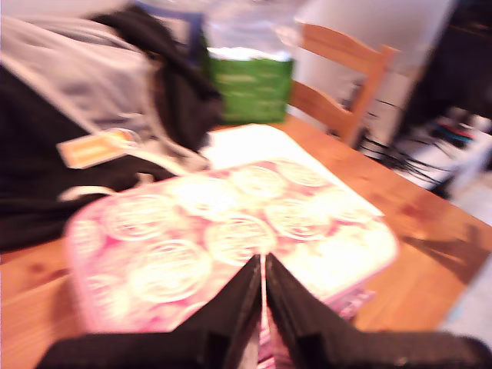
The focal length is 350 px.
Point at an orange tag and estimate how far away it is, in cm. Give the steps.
Position in the image: (89, 150)
Edges: (62, 158), (132, 138)
Size in pixels = √((132 − 62)² + (158 − 138)²) = 73 px
True size ≈ 10.1 cm
Depth = focal length × true size / size in pixels = 350 × 10.1 / 73 = 48.4 cm
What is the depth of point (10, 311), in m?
0.31
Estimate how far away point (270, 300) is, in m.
0.11
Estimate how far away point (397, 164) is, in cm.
136.7
